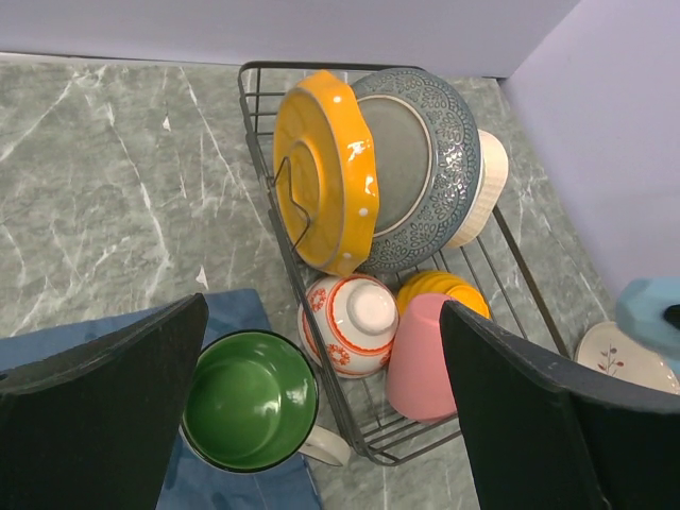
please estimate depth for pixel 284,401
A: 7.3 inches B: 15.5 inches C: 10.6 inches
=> B
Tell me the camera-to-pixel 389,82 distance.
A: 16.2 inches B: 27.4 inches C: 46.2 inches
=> A
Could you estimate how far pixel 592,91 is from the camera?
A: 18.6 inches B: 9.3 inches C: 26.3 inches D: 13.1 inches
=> C
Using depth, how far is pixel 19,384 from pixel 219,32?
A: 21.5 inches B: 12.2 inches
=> A
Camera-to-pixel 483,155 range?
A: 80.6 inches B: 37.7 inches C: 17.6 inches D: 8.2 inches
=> C
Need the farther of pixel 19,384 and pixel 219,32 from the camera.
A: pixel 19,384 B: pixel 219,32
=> B
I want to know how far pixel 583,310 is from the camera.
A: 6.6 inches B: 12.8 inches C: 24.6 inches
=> C
